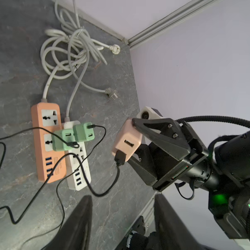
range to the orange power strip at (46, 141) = 30 cm
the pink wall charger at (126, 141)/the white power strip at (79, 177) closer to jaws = The pink wall charger
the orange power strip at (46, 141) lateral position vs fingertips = Left 16 cm
